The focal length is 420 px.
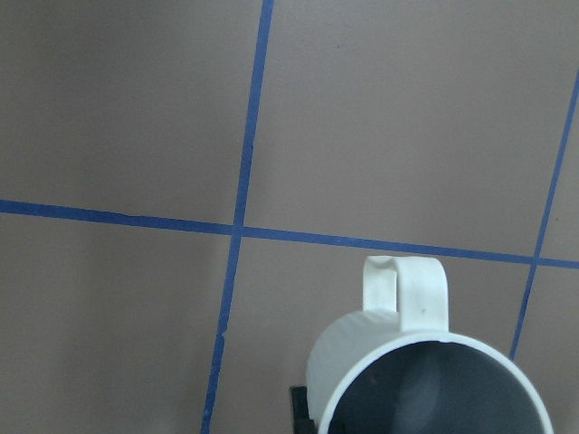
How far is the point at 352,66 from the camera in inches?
16.08

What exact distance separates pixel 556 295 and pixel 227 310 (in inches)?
17.58

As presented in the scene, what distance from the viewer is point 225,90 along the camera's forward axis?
0.372m

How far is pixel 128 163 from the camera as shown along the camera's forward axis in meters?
0.355

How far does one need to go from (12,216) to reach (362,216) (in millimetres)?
315

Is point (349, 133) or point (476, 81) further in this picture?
point (476, 81)

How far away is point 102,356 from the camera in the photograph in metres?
0.374

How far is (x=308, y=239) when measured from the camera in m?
0.424

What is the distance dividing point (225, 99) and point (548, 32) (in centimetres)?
38.8

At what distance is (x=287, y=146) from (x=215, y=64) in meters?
0.096

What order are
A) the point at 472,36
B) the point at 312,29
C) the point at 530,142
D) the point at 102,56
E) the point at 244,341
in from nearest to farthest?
the point at 102,56 → the point at 312,29 → the point at 244,341 → the point at 472,36 → the point at 530,142

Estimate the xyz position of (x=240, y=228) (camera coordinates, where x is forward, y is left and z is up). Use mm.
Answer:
(398, 47, -8)

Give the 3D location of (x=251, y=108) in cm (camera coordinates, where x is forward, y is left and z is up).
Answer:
(38.3, 3.5, 10.1)

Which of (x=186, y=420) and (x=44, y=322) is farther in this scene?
(x=186, y=420)

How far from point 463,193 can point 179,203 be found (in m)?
0.315

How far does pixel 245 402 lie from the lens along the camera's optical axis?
43.1cm

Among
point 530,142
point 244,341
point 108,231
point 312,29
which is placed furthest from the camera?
point 530,142

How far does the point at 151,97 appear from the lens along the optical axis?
1.157 feet

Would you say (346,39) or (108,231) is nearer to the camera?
(108,231)

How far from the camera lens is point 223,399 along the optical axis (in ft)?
1.383

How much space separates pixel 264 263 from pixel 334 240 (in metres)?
0.077

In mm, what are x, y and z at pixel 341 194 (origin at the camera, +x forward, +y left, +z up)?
(428, -52, 25)

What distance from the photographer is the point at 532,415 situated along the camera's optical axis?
0.169 meters
